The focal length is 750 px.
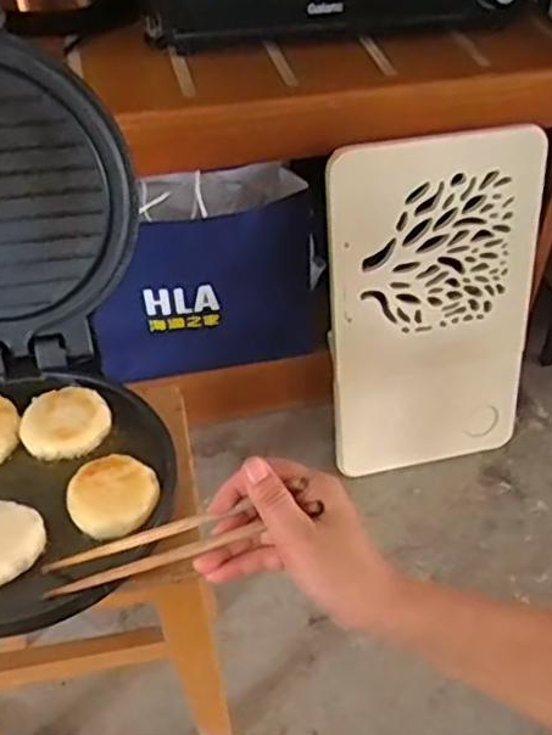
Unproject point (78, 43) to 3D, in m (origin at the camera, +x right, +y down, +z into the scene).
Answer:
(-0.263, -0.431, 1.060)

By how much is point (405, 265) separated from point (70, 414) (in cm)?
56.4

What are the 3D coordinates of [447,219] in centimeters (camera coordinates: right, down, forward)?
(23.3, -19.6, 102.2)

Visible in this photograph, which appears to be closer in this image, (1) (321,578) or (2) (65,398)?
(1) (321,578)

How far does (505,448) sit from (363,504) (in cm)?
26.0

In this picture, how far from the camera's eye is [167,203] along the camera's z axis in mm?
1052

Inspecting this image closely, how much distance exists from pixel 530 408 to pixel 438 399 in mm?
251

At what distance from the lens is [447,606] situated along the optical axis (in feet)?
1.35

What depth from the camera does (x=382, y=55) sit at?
1001mm

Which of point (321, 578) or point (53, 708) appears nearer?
point (321, 578)

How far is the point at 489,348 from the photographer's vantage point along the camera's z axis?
1139 millimetres

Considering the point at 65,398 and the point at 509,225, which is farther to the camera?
the point at 509,225

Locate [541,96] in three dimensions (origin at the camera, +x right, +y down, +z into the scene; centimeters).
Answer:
(34.1, -34.4, 97.9)

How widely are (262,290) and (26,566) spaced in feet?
2.09

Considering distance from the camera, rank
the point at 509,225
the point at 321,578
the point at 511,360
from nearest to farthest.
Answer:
1. the point at 321,578
2. the point at 509,225
3. the point at 511,360

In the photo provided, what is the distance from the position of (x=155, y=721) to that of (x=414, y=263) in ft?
2.27

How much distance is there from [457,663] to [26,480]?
1.205ft

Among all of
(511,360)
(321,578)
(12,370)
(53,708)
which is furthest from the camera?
(511,360)

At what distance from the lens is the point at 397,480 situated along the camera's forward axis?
47.63 inches

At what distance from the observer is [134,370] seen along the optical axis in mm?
1152

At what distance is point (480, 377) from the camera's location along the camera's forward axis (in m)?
1.16

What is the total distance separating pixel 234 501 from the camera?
45.4 centimetres

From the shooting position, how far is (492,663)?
16.35 inches
